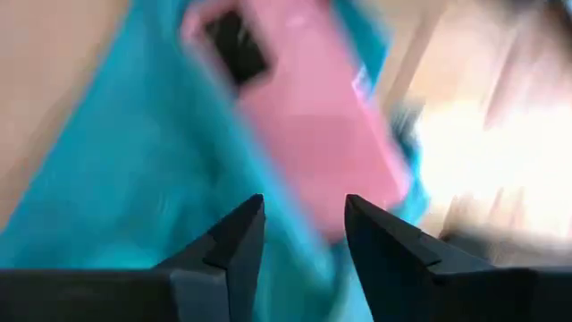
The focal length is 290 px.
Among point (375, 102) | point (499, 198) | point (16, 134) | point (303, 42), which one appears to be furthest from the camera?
point (499, 198)

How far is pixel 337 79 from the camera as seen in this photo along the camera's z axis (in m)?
0.188

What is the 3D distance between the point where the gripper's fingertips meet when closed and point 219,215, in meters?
0.073

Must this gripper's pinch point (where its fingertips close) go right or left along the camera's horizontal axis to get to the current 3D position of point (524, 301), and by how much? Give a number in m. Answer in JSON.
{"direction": "right", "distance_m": 0.020}

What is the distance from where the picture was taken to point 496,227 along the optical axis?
28.6cm

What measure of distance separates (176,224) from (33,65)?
3.81 inches

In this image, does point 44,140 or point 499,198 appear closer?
point 44,140

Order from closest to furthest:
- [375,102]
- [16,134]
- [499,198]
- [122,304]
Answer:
1. [122,304]
2. [16,134]
3. [375,102]
4. [499,198]

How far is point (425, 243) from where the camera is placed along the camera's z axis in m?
0.069

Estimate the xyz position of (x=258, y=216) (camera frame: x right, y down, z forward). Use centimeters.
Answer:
(-0.8, 1.7, 8.9)

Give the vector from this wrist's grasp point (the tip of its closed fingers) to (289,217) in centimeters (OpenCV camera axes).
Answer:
(-0.8, 1.6, 6.8)

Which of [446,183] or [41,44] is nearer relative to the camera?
[41,44]

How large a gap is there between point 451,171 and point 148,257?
24.5 centimetres

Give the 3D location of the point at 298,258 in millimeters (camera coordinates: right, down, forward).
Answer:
(8, 60, 179)

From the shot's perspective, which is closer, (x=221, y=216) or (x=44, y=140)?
(x=44, y=140)

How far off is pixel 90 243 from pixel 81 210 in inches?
0.64

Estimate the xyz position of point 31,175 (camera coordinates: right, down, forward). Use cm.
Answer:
(-11.3, 0.6, 12.8)

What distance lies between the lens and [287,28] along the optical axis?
17.6cm

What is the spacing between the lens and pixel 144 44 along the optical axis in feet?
0.483

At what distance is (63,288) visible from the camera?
34 mm

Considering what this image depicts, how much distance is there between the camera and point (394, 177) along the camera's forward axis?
0.205 m

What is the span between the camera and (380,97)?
0.217 meters

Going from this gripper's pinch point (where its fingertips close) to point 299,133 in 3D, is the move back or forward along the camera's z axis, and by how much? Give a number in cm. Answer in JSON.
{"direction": "forward", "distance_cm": 7.0}

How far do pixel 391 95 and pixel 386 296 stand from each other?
180 mm

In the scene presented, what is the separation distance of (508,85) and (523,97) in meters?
0.029

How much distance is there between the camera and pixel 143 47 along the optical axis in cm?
14.7

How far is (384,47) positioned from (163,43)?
0.156m
